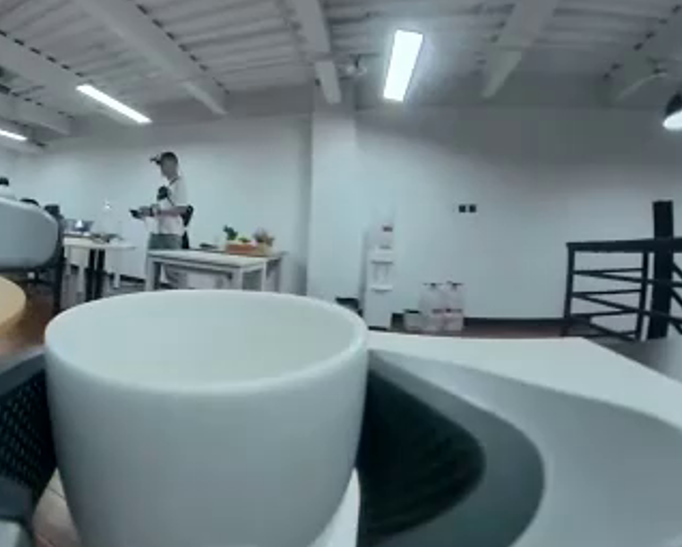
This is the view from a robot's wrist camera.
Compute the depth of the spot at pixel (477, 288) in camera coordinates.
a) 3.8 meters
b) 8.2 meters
a

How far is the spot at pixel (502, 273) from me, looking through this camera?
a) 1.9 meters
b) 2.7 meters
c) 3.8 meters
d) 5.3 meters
c

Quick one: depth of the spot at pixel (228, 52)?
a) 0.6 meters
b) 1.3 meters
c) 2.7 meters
c

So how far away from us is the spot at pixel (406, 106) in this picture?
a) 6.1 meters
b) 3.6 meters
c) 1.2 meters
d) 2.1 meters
b

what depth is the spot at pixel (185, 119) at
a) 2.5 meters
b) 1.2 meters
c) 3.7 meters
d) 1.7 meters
c

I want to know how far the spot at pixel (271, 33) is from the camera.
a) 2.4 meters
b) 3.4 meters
a

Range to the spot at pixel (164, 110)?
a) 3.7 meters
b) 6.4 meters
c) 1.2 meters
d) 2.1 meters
a

